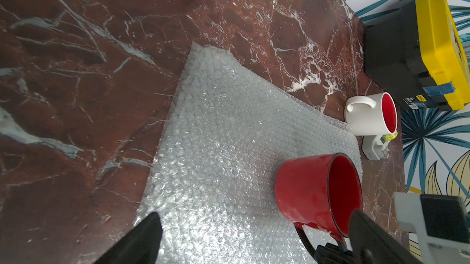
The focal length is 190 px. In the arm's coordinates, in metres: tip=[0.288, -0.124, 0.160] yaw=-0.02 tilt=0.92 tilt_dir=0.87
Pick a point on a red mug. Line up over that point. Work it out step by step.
Red mug: pixel (304, 191)
Spot straight below the gripper: (169, 183)
Gap right in the image ≈ 0.137 m
Gap up in the image ≈ -0.014 m
Image right, in the arm's axes = (cos(yaw), sin(yaw)) = (cos(-0.02), sin(-0.02)) = (1.000, -0.020)
Image up, in the arm's axes = (-sin(yaw), cos(yaw)) = (0.020, 1.000)
Move = gap right * image right + gap up * image up = 0.137 * (1.000, -0.020) + (-0.014) * (0.020, 1.000) = (0.137, -0.017) m
Target = tip + move = (0.288, -0.124) + (0.137, -0.017) = (0.425, -0.141) m
Distance to move = sqrt(0.137^2 + (-0.017)^2) = 0.138 m
Lined up already (within 0.02 m)? 0.138 >= 0.02, so no
